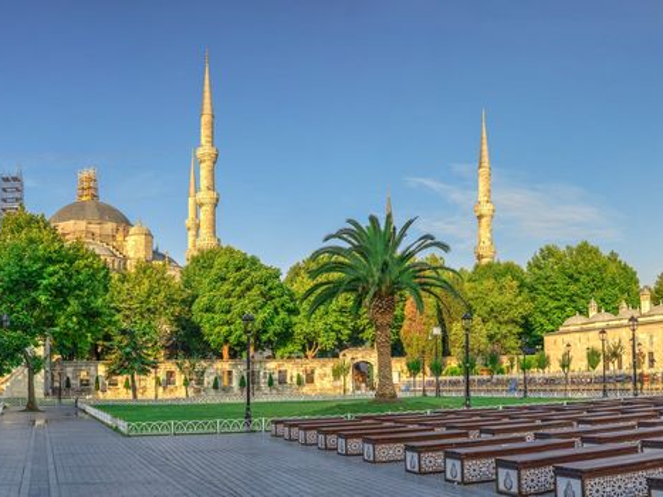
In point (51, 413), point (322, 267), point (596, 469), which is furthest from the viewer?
point (51, 413)

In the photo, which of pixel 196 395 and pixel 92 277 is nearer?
pixel 92 277

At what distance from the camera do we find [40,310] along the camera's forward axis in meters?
54.5

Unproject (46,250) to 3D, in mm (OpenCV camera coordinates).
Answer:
(-16325, 122, 56218)

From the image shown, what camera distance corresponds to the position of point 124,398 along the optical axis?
78.0 meters

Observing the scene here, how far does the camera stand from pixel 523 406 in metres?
38.5

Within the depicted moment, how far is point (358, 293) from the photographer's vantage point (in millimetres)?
40926

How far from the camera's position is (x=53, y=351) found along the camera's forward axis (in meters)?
70.6

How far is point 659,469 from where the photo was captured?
15138 mm

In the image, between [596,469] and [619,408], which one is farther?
[619,408]

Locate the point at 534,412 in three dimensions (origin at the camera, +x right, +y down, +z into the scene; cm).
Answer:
(655, 529, 3151)

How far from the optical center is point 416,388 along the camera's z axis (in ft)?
251

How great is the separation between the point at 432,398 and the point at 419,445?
36.2 metres

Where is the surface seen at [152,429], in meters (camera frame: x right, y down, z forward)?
(-5.95, 6.02, 32.64)

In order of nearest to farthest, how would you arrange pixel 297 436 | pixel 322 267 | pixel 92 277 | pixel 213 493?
pixel 213 493
pixel 297 436
pixel 322 267
pixel 92 277

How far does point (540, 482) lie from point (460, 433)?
5.76m

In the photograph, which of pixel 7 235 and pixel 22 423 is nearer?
pixel 22 423

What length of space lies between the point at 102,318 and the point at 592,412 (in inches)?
1446

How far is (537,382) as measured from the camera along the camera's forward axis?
230 ft

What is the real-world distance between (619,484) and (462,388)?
58826mm

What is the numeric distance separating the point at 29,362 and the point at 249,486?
122 feet

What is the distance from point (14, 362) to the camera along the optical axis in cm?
4953

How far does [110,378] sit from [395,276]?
146 ft
